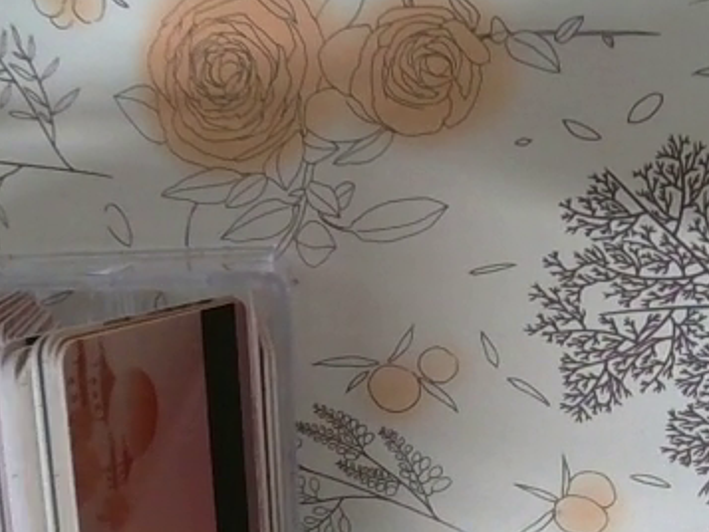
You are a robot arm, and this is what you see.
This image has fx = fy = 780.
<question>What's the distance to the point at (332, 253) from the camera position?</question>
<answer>17.1 cm</answer>
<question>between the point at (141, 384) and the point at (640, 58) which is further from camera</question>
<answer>the point at (640, 58)</answer>
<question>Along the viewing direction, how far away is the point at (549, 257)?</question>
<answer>16.0 cm</answer>
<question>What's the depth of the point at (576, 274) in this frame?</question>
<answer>15.9 cm</answer>
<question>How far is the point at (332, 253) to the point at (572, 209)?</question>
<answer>5.1 cm</answer>
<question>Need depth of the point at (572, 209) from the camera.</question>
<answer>15.9 cm</answer>
